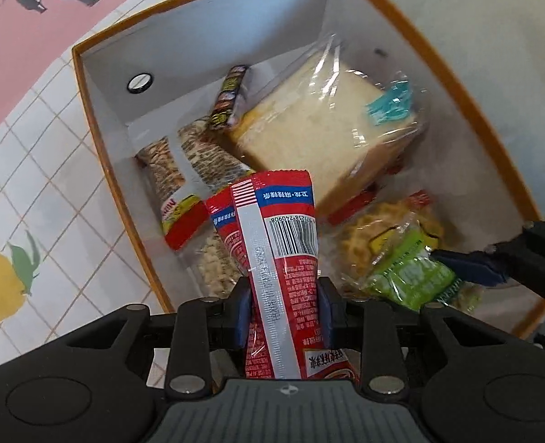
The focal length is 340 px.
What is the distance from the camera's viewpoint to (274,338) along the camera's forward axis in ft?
0.426

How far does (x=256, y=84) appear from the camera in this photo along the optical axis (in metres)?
0.291

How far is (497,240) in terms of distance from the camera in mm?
205

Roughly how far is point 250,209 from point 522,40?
0.465 metres

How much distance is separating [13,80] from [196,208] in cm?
30.6

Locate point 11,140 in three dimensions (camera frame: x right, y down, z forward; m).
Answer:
(-0.278, -0.081, 0.274)

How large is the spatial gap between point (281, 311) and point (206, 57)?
216 mm

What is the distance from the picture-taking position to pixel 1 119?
27.8 cm

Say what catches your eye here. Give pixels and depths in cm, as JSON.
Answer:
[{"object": "red packet", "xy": [281, 246], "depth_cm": 14.6}]

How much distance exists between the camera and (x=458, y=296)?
180mm

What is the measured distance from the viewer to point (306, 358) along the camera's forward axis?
12.7 centimetres

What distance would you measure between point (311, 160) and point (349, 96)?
56 mm

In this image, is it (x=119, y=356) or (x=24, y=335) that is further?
(x=24, y=335)

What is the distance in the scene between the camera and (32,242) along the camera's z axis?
10.06 inches

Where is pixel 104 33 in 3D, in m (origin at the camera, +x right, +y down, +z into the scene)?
(-0.109, -0.117, 0.173)

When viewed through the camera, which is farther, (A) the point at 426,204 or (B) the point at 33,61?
(B) the point at 33,61

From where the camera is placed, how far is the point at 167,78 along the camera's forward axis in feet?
0.828

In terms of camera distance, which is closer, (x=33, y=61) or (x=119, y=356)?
(x=119, y=356)
